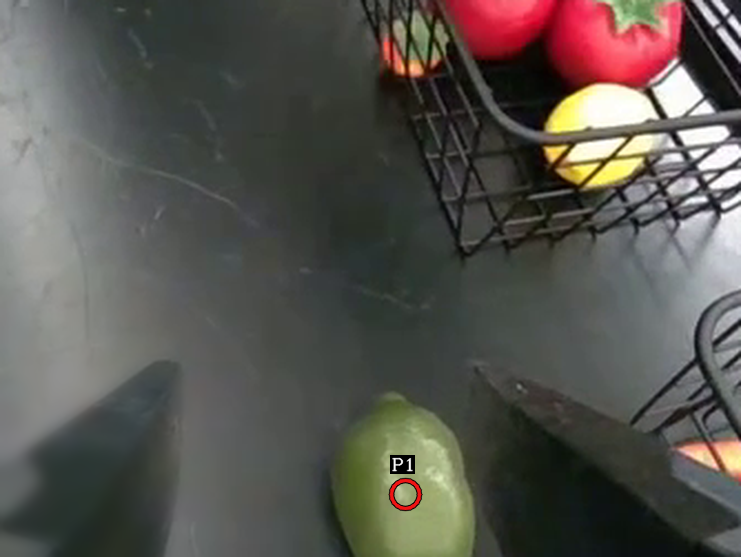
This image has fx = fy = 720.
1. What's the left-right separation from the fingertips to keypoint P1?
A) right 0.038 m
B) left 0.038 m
A
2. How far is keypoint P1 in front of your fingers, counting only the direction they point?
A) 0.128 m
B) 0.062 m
A
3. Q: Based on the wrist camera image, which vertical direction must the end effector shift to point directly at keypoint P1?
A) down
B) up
A
